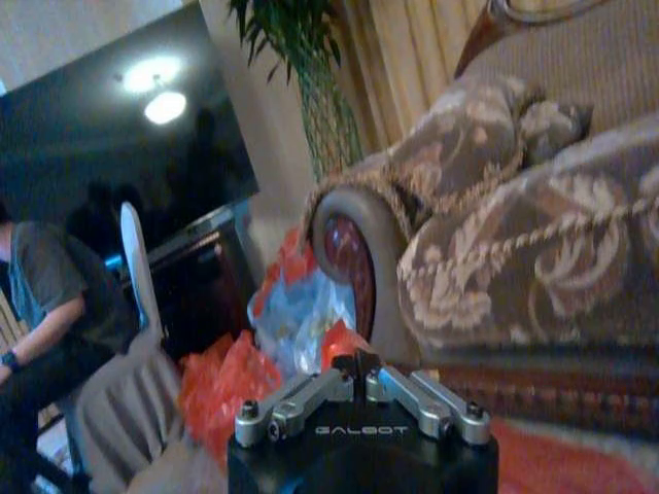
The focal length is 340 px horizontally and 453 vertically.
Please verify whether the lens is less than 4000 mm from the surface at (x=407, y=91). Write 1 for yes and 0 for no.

1

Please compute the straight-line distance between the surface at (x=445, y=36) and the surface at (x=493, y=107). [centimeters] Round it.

143 cm

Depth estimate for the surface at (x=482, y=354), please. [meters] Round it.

0.81 m

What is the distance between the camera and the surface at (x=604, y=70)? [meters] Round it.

1.10 m

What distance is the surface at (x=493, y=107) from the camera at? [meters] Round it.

0.91 m

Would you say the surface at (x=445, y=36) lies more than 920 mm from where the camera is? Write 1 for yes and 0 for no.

1

